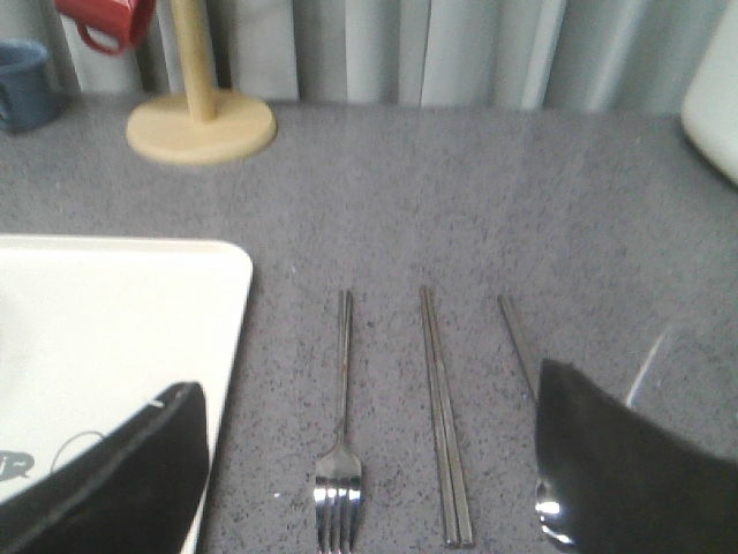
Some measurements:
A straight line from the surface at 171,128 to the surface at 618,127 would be 19 in long.
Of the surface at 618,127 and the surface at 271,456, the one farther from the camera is the surface at 618,127.
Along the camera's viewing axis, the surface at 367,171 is 21 in out.
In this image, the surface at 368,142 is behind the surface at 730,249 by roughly 4 in.
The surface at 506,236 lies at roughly 19 in from the camera.
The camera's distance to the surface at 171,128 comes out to 22 in.
